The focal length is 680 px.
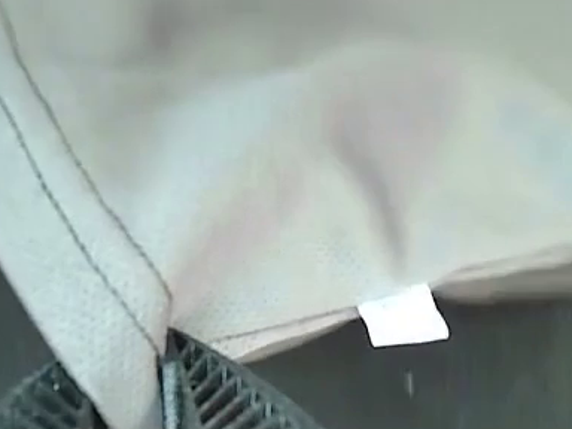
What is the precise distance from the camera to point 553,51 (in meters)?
0.21

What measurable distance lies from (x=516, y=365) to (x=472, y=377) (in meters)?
0.01

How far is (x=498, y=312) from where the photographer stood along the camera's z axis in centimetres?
24.0

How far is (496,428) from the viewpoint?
0.25 m

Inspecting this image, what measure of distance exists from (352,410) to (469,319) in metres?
0.05

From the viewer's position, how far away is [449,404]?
0.25m

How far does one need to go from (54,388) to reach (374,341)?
14.9 centimetres

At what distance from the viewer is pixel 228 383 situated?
0.11 metres

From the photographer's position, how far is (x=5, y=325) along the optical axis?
8.92 inches

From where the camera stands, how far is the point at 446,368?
244 mm

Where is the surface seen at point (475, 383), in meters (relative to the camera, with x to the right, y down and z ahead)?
(0.066, 0.060, 0.246)

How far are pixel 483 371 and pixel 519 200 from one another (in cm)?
7.2

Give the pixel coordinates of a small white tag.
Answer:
[401,319]

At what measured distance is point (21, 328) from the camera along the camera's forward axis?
0.747 ft

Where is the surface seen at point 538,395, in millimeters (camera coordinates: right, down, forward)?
(88, 64, 250)
